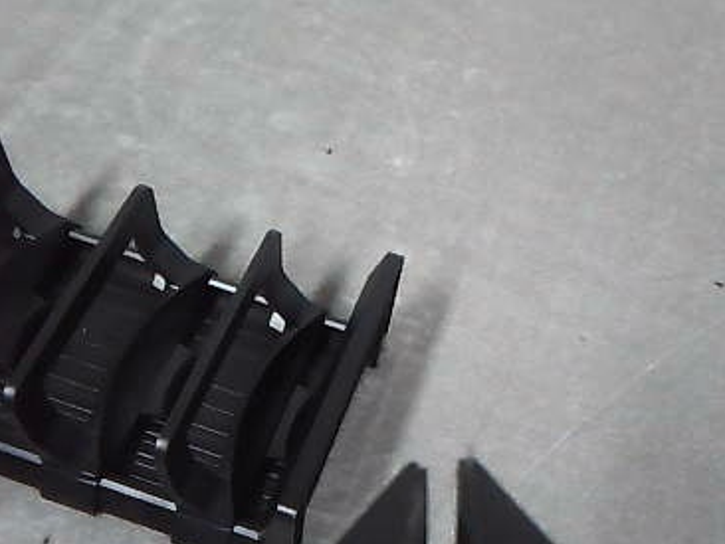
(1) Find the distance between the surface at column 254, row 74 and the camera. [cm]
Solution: The depth is 52.2cm.
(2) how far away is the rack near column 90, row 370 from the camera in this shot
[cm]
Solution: The rack near column 90, row 370 sits about 39.4cm away.
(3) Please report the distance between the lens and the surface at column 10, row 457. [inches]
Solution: Roughly 14.3in from the viewpoint.
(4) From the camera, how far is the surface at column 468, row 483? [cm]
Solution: I'd estimate 10.9cm.
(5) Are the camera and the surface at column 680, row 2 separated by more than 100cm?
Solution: No
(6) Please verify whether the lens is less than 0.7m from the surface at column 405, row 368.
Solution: Yes
